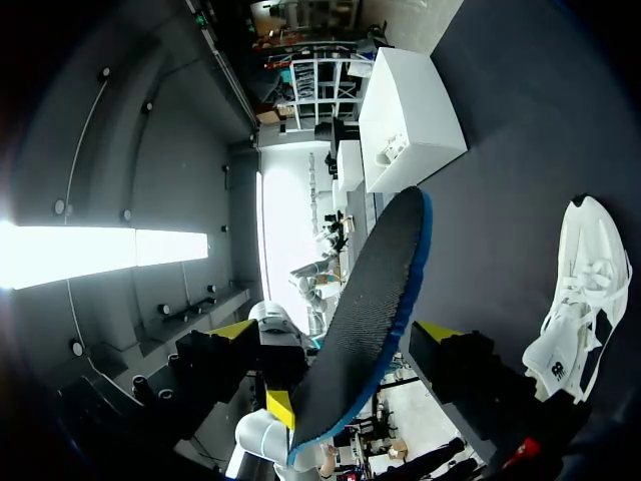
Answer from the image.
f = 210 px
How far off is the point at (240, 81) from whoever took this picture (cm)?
296.8 cm, roughly.
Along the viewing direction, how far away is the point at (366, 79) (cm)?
I'd estimate 285.9 cm.
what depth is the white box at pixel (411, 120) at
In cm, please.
32.3 cm or so.
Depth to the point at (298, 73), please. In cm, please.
241.0 cm, roughly.
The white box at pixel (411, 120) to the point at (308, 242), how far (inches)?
Approximately 172.8 in.
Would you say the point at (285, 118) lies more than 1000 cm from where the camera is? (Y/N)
N
